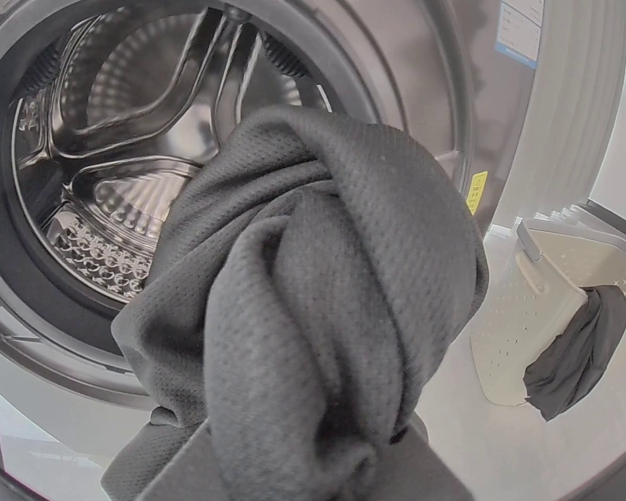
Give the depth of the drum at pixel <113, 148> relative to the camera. around 34.1 cm
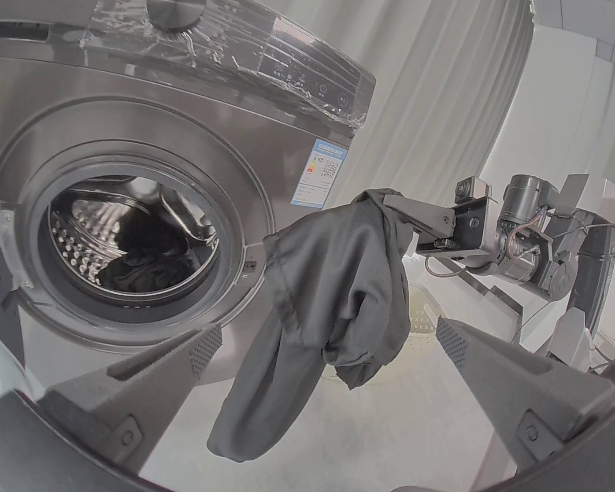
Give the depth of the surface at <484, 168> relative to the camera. around 178.6 cm
